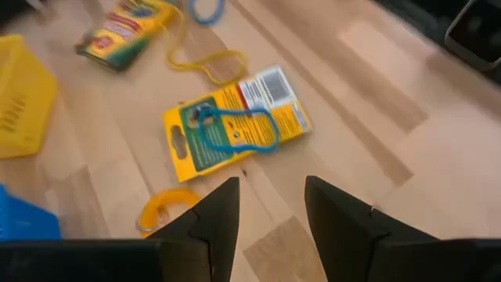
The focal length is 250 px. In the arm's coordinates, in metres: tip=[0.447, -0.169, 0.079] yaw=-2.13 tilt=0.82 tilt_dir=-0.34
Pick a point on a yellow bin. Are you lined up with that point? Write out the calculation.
Yellow bin: at (28, 87)
Going straight down, the gripper lands at: (293, 218)
Gap right in the image ~ -0.241 m
Gap up in the image ~ 0.123 m
Image right, in the arm's axes = (cos(yaw), sin(yaw)) = (cos(-2.13), sin(-2.13)) = (-0.531, -0.848)
Image up, in the arm's axes = (-sin(yaw), cos(yaw)) = (0.848, -0.531)
Move = gap right * image right + gap up * image up = -0.241 * (-0.531, -0.848) + 0.123 * (0.848, -0.531) = (0.232, 0.139) m
New position = tip + move = (0.447, -0.169) + (0.232, 0.139) = (0.679, -0.030) m
Length of the move = sqrt(0.232**2 + 0.139**2) = 0.270 m
Lined up (within 0.02 m)? 0.270 >= 0.02, so no
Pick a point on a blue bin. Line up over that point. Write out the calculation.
Blue bin: at (28, 223)
Going straight down, the gripper lands at: (293, 218)
Gap right in the image ~ -0.187 m
Gap up in the image ~ -0.004 m
Image right, in the arm's axes = (cos(yaw), sin(yaw)) = (cos(-2.13), sin(-2.13)) = (-0.531, -0.848)
Image up, in the arm's axes = (-sin(yaw), cos(yaw)) = (0.848, -0.531)
Move = gap right * image right + gap up * image up = -0.187 * (-0.531, -0.848) + (-0.004) * (0.848, -0.531) = (0.096, 0.161) m
New position = tip + move = (0.447, -0.169) + (0.096, 0.161) = (0.543, -0.008) m
Length of the move = sqrt(0.096**2 + 0.161**2) = 0.187 m
Lined up already (within 0.02 m)? 0.187 >= 0.02, so no
